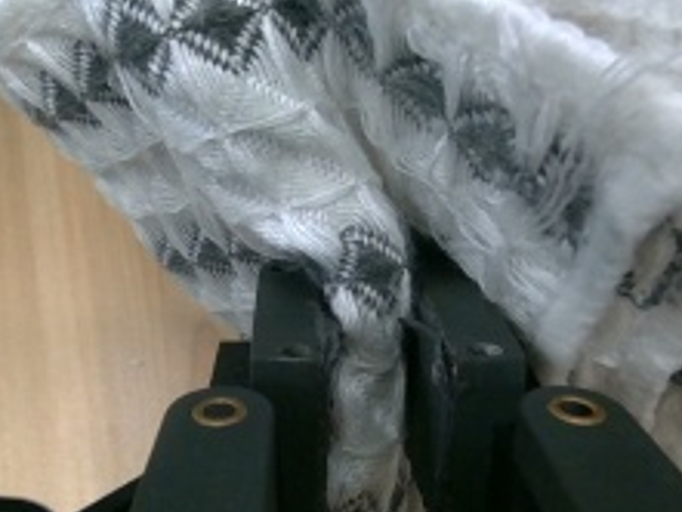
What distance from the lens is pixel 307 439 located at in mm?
77

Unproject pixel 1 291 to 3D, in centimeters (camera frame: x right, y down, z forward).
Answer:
(-10.4, 1.1, 20.0)

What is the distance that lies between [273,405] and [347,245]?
0.023m

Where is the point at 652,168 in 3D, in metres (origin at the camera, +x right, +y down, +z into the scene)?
(0.030, -0.009, 0.067)

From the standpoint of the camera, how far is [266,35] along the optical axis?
0.267 feet

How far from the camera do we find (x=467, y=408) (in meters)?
0.075

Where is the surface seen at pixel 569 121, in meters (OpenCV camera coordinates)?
(0.024, -0.014, 0.072)

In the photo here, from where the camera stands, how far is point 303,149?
0.279ft

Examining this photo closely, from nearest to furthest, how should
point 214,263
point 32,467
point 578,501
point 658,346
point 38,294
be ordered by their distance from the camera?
point 578,501, point 658,346, point 214,263, point 32,467, point 38,294

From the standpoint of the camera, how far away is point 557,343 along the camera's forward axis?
8.3cm

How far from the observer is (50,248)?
0.203 metres

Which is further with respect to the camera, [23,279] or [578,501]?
[23,279]

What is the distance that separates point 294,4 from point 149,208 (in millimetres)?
38

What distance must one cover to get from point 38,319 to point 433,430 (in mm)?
150

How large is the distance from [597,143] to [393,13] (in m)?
0.027

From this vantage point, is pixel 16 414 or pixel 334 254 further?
pixel 16 414

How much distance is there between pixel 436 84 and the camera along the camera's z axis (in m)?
0.079

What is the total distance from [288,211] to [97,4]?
0.035m

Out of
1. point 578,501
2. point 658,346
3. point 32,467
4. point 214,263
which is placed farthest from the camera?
point 32,467

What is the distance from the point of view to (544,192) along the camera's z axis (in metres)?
0.077

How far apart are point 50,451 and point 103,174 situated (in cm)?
10.5

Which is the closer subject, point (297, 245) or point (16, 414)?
point (297, 245)

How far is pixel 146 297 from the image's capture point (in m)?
0.185
